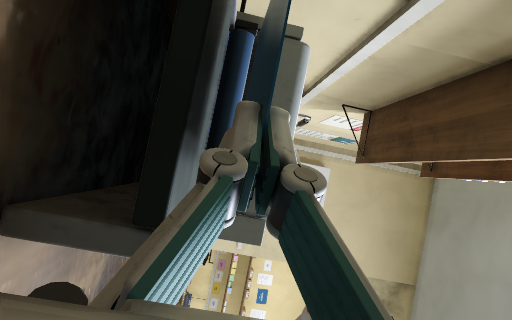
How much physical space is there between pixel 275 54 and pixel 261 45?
0.420ft

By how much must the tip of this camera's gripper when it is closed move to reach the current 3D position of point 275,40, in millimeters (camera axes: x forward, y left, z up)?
(9, -9, 50)

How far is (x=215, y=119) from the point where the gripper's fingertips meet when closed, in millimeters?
335

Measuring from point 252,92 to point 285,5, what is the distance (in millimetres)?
118

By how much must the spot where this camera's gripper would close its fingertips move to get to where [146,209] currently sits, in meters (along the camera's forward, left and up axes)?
(0.035, 0.064, -0.038)

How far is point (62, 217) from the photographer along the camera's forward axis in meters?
0.203

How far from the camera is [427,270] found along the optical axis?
3334 millimetres

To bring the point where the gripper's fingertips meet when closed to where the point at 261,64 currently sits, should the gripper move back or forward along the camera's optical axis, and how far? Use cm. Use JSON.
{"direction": "forward", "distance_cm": 7.3}

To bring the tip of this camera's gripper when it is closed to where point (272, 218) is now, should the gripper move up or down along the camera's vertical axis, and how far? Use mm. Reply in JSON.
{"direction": "down", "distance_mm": 31}

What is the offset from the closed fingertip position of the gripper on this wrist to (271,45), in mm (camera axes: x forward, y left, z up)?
(26, -7, 53)

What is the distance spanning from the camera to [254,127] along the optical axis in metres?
0.152

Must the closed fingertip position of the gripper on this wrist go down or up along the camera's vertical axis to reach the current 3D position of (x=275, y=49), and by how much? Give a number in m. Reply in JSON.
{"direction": "up", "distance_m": 0.043}

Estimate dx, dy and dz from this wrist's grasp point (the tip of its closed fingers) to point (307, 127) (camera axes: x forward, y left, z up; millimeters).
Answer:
(2443, -373, 227)

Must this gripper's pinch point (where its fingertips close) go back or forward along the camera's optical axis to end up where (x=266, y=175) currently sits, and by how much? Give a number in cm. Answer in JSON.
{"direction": "back", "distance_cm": 3.9}

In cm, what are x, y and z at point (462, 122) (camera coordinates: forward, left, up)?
(104.5, -60.0, 10.9)

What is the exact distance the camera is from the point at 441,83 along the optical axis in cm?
118.4

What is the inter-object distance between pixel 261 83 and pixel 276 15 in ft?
0.127

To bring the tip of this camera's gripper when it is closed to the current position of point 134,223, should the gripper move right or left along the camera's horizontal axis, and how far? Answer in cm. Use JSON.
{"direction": "left", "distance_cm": 7.1}

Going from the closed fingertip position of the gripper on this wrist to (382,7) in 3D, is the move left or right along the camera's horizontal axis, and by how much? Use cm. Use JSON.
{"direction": "right", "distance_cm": 27.7}

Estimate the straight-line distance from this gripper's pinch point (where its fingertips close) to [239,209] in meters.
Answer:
0.044
